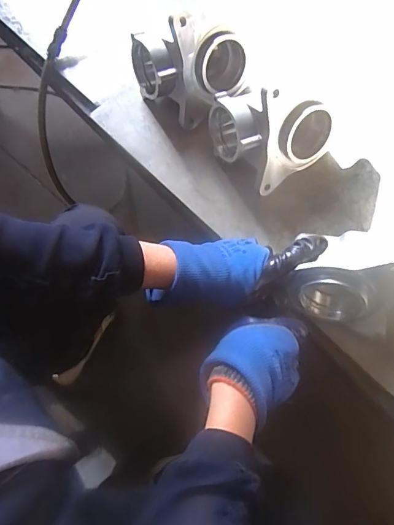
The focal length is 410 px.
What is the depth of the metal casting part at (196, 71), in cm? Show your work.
Edge pixels: (188, 13), (188, 129)
Real size: about 15.2 cm
Size in pixels = 129 - 13 = 116 px
Distance from the camera = focal length * real size / size in pixels = 410 * 15.2 / 116 = 53.7 cm
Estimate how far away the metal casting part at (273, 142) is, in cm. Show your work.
Edge pixels: (208, 130), (333, 130)
Real size: about 15.4 cm
Size in pixels = 333 - 208 = 125 px
Distance from the camera = focal length * real size / size in pixels = 410 * 15.4 / 125 = 50.5 cm
